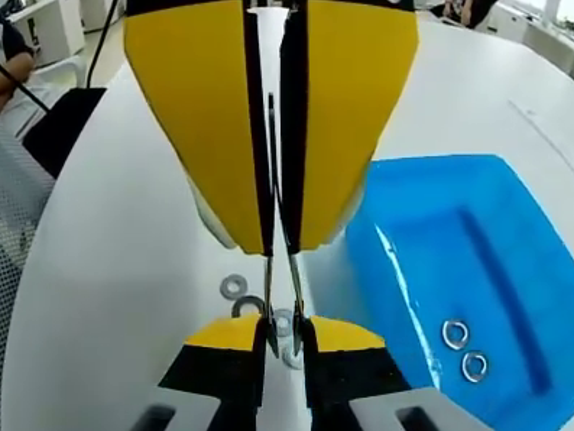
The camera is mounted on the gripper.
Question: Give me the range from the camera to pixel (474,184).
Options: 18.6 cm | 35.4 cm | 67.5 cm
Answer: 18.6 cm

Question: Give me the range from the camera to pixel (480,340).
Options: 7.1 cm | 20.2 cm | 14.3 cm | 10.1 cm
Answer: 14.3 cm

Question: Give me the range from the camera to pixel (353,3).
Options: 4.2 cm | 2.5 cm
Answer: 4.2 cm

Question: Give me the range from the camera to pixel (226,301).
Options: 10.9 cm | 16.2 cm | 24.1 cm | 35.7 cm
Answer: 16.2 cm

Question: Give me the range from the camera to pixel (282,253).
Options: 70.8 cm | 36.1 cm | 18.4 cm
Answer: 18.4 cm

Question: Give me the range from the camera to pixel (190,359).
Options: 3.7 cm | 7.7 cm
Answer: 7.7 cm

